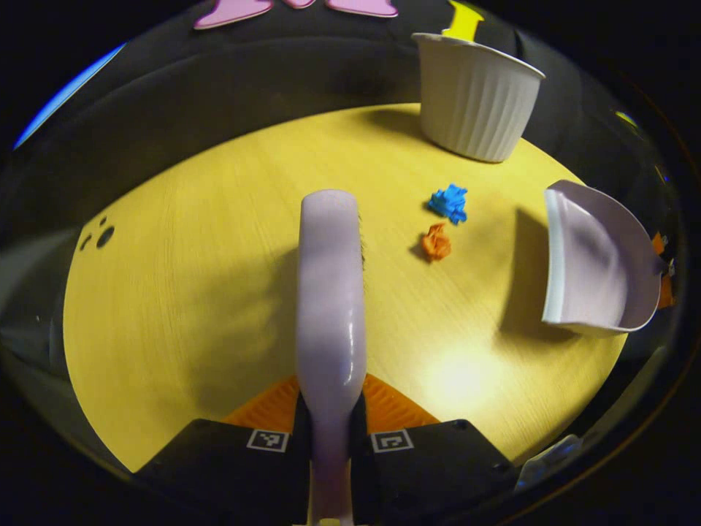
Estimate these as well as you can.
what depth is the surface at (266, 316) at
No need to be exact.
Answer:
17 cm
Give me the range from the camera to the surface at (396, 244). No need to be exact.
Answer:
20 cm
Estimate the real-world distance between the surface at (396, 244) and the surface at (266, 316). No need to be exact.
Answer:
13 cm
